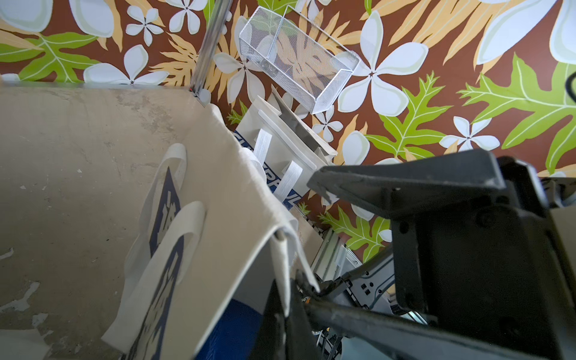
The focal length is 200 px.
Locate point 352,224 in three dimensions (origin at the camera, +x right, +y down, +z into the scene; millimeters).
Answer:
(223, 149, 677)

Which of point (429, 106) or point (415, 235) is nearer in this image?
point (415, 235)

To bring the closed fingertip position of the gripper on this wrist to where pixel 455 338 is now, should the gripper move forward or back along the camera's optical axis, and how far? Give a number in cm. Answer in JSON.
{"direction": "back", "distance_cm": 2.7}

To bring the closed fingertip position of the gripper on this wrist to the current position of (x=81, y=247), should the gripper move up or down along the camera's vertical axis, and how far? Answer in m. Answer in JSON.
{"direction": "down", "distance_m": 0.054}

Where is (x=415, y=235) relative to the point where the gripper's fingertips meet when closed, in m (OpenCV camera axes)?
(0.079, -0.017, 0.028)

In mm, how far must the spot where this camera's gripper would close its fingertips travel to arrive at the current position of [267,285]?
9

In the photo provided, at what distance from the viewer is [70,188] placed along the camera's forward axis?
35.6cm

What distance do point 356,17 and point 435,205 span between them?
55.2 centimetres

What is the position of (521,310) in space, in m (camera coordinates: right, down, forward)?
(0.090, 0.047, 0.077)

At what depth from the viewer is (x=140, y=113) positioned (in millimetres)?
554

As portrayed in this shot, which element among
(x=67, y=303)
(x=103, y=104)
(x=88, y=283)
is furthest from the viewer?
(x=103, y=104)

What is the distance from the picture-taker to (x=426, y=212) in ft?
0.399

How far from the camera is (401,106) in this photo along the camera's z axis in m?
0.509

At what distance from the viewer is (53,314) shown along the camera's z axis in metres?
0.264

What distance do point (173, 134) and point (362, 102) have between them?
532mm

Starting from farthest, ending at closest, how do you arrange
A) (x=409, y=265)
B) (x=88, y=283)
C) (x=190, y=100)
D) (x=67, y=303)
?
(x=190, y=100) > (x=88, y=283) > (x=67, y=303) > (x=409, y=265)

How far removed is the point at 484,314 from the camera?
0.087m

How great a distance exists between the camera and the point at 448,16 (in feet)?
1.384

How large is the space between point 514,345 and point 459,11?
571 mm

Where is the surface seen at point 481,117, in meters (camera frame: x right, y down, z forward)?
(0.432, -0.122, 0.445)

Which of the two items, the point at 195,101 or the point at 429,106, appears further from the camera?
the point at 195,101

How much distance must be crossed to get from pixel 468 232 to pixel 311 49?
597mm

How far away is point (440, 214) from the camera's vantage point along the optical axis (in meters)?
0.115

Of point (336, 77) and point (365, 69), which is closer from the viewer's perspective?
point (336, 77)

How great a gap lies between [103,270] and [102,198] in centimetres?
12.9

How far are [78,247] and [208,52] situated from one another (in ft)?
2.185

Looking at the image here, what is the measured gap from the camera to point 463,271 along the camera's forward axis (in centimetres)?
9.8
